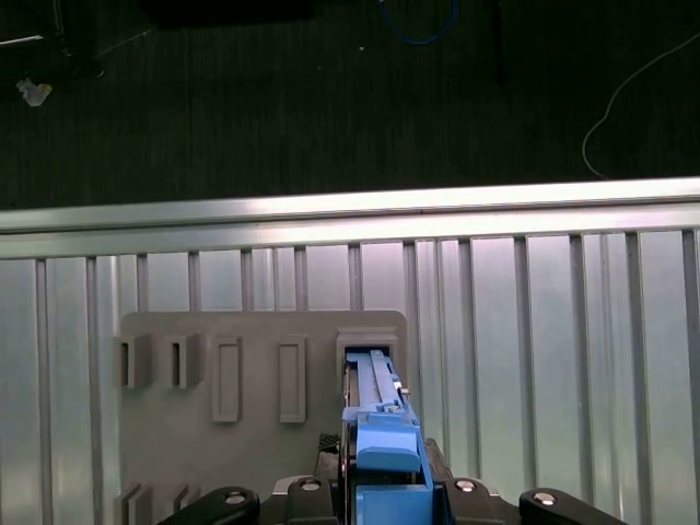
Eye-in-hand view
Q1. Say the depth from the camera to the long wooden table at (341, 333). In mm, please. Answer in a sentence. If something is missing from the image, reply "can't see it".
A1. can't see it

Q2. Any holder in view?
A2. yes

